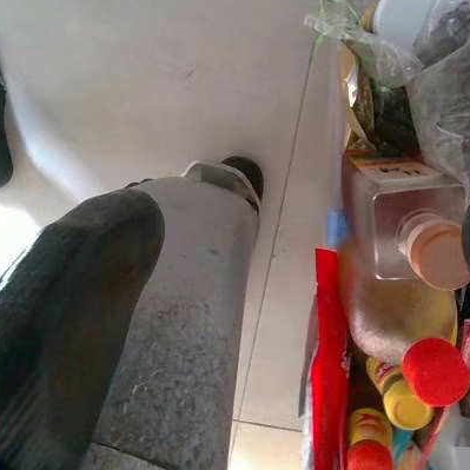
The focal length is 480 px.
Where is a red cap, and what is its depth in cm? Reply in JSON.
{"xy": [366, 455], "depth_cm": 33.8}
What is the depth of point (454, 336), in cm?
32.2
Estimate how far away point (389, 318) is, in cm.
32.6
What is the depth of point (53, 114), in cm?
60.2
